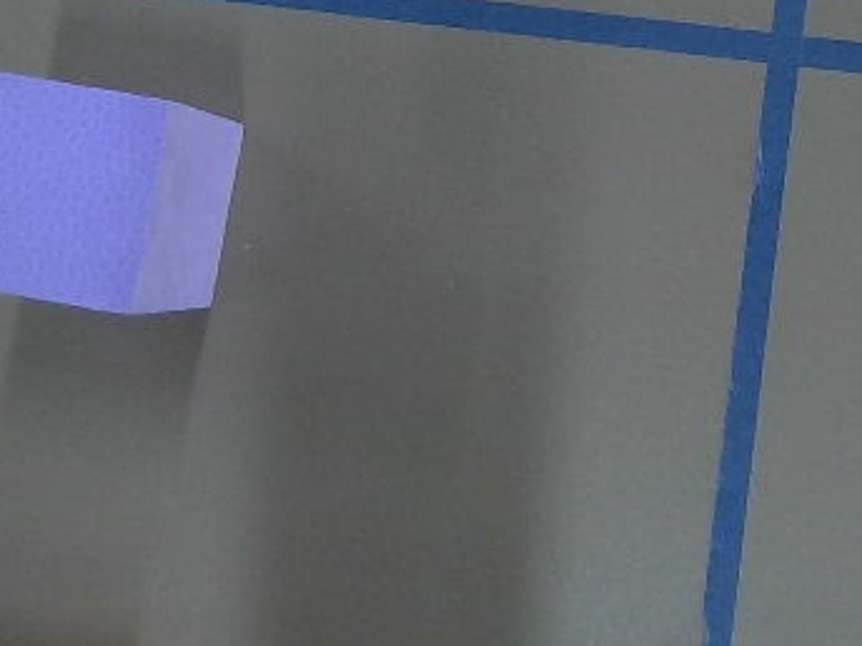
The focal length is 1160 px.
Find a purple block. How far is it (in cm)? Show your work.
Position in the image: (83, 194)
Endpoints: (65, 305), (105, 90)
Apparent size = √((105 − 65)² + (305 − 90)²) = 219 px
True size ≈ 6.0 cm
Distance = focal length × true size ÷ apparent size = 1160 × 6.0 ÷ 219 = 31.8 cm
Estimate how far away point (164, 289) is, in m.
0.34
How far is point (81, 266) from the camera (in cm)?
31.9
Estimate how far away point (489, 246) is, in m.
0.37
